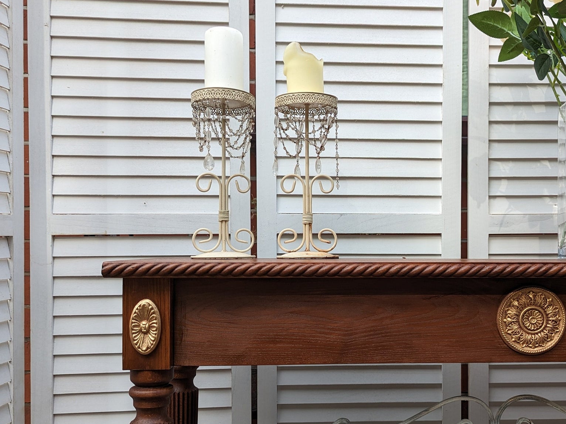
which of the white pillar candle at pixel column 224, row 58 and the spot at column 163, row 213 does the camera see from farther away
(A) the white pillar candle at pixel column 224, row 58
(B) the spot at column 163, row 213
B
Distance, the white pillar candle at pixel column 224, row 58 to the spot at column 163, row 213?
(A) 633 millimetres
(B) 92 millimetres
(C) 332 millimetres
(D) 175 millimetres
C
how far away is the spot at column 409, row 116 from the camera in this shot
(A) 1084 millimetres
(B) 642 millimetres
A
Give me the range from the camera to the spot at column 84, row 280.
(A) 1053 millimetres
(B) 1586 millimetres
A
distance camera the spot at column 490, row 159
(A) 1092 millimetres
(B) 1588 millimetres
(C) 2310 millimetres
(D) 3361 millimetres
A
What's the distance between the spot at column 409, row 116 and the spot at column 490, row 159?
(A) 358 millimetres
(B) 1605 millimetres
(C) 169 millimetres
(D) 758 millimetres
C
